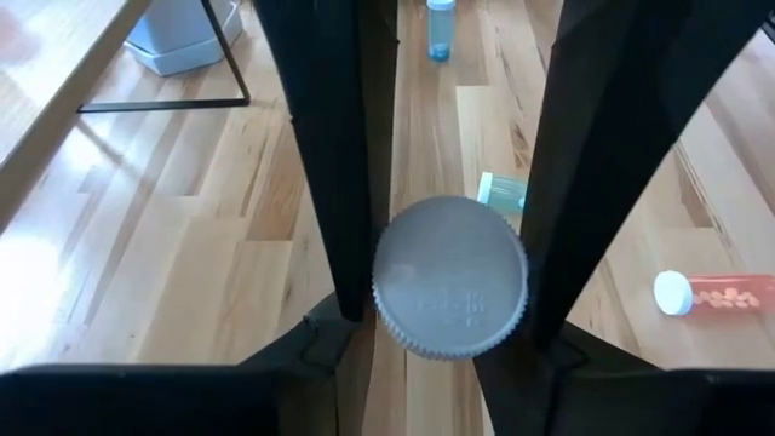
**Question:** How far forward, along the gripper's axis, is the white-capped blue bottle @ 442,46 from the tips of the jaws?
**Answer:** 13.3 inches

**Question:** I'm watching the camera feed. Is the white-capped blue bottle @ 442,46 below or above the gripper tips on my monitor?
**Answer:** Above

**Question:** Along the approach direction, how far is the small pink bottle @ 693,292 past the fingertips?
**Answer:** 4.4 inches

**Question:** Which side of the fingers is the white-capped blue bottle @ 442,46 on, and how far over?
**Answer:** Right: 1.6 inches

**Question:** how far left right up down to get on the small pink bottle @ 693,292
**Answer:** Right: 6.9 inches, down: 2.6 inches

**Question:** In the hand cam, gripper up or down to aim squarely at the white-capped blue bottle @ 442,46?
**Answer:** Up

